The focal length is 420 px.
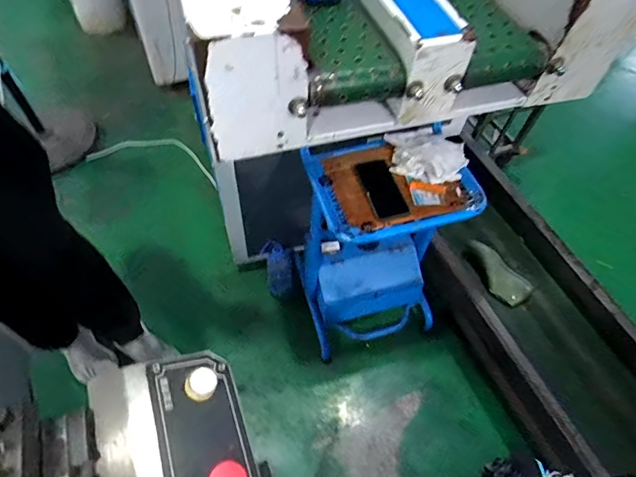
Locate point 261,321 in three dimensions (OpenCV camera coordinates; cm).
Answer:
(-18.1, 26.6, 134.7)

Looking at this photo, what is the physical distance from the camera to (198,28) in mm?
512

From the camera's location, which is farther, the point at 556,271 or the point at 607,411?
the point at 556,271

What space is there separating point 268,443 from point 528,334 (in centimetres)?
81.1

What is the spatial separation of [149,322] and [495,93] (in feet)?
3.703

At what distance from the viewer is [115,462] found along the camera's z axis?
1.376ft

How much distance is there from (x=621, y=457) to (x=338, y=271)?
31.88 inches

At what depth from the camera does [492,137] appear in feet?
6.304

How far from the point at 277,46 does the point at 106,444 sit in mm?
498

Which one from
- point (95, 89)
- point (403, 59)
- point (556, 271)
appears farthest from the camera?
point (95, 89)

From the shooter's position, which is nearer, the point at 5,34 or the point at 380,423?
the point at 380,423

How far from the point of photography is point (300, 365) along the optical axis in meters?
1.308

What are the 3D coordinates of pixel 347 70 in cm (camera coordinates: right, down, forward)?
(4.3, -25.2, 63.2)

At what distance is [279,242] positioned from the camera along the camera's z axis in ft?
4.471

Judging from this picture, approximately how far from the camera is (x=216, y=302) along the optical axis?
1.320 m

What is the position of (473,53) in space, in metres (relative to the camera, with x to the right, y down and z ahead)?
(0.246, -0.294, 0.678)

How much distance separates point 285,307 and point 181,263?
0.368m

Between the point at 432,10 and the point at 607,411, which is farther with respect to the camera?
the point at 607,411

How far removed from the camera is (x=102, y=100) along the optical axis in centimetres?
204.9

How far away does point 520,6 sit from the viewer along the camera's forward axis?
0.838 meters

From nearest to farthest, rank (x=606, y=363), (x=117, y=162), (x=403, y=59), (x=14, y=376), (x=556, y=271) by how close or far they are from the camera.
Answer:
(x=14, y=376)
(x=403, y=59)
(x=606, y=363)
(x=556, y=271)
(x=117, y=162)

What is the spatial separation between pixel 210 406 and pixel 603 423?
1.055 m

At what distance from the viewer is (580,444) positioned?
103.3 centimetres
